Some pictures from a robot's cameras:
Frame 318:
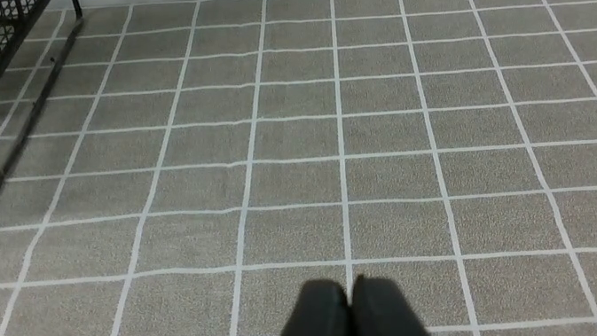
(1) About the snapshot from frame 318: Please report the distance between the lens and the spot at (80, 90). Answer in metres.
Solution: About 0.515 meters.
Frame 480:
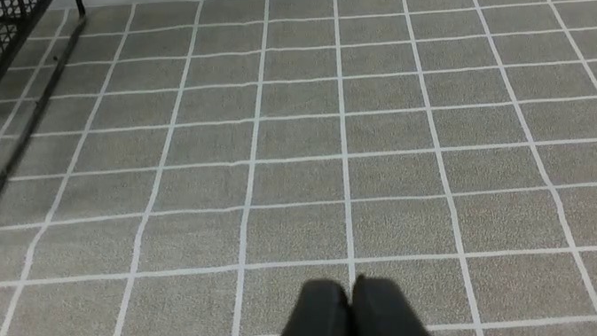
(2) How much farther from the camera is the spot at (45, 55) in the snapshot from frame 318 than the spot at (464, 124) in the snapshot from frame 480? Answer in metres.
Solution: 0.111 meters.
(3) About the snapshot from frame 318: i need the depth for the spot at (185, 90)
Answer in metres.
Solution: About 0.503 meters.
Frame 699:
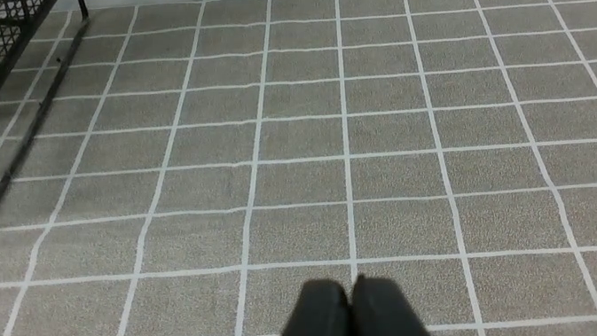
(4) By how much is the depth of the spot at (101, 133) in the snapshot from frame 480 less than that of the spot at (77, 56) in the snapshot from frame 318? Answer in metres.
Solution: 0.080 meters.
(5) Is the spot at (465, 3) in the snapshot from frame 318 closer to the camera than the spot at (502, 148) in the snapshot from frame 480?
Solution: No.
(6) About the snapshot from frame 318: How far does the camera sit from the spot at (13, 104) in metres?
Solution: About 0.507 meters.
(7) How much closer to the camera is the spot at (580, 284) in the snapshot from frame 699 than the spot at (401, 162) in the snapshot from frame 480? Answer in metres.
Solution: 0.079 meters.
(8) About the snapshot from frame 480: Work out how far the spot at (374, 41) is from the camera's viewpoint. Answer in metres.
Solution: About 0.528 meters.
